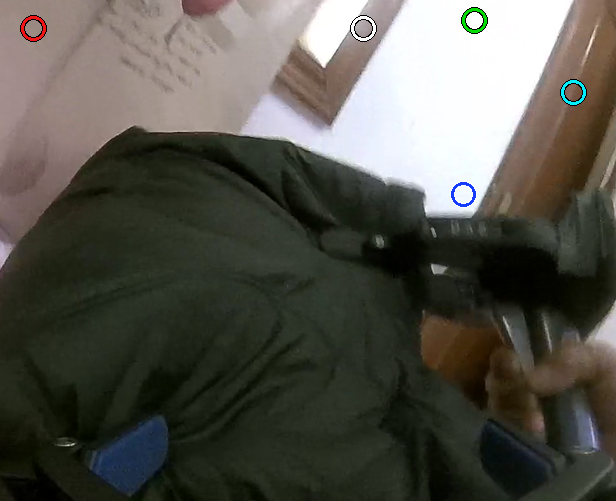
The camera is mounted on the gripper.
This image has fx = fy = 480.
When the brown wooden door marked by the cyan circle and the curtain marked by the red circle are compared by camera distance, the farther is the brown wooden door.
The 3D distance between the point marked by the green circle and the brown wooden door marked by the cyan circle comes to 59.1 cm.
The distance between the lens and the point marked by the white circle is 66.4 cm.
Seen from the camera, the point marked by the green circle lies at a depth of 83.6 cm.
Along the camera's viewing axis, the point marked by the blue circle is 100.4 cm out.
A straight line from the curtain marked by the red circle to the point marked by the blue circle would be 87.9 cm long.
